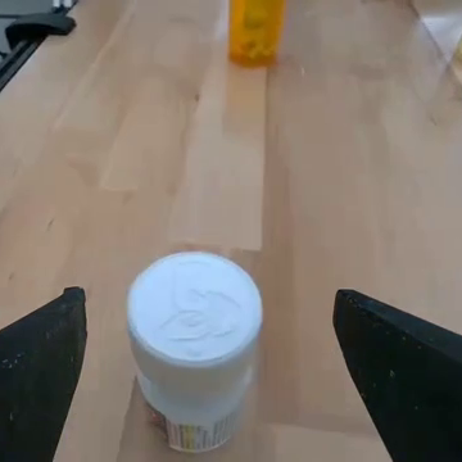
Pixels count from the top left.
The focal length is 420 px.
the ribbed white cap located at [194, 309] z distance from camera (cm): 10
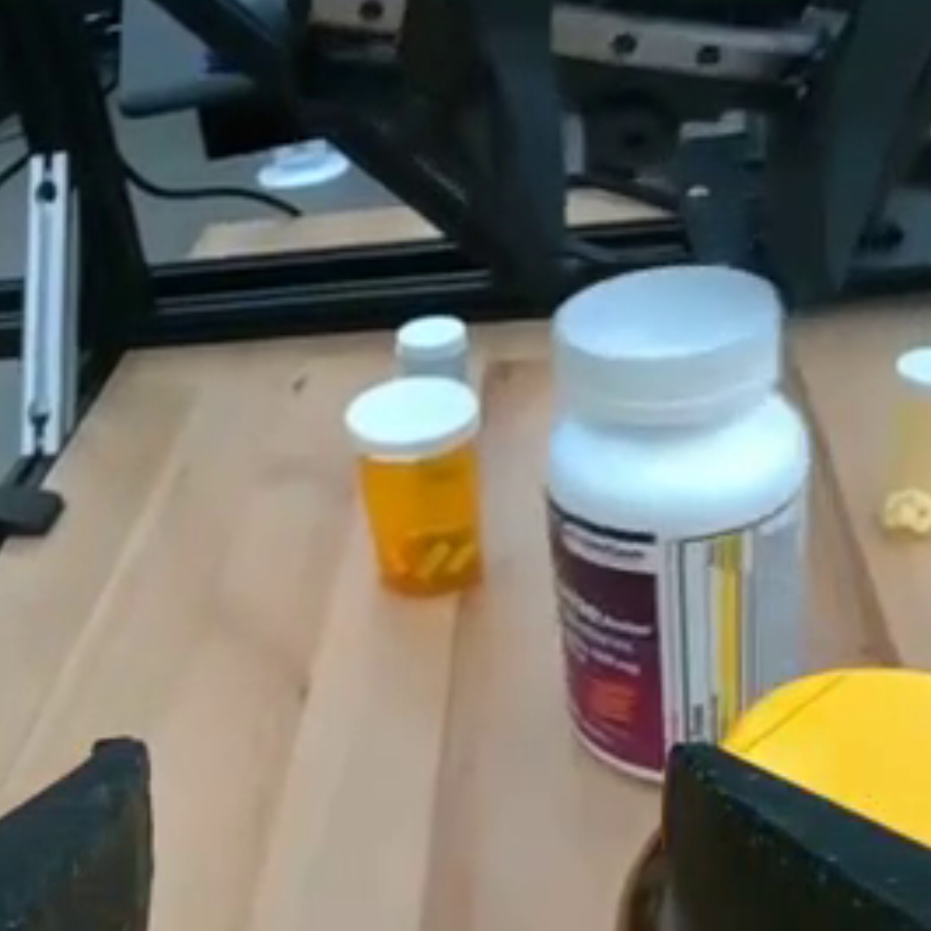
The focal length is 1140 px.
the white cap located at [663, 334] z distance from camera (cm): 26
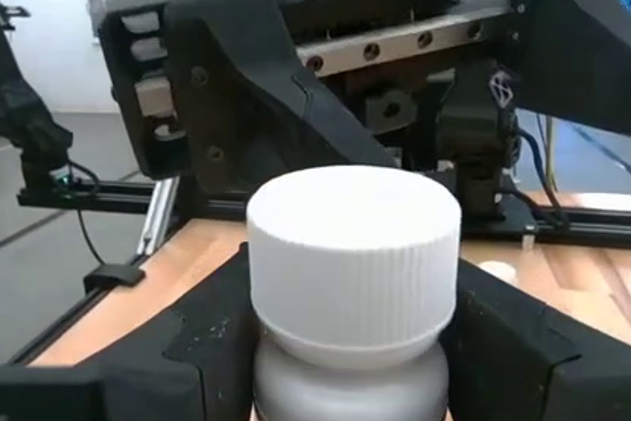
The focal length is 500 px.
the ribbed white cap located at [353, 225] z distance from camera (cm): 7
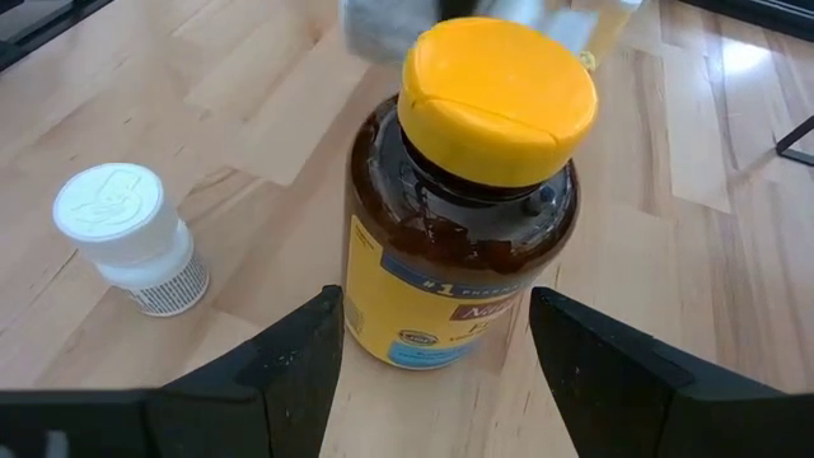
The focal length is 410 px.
the white bottle located at [117, 218] z distance from camera (cm): 14
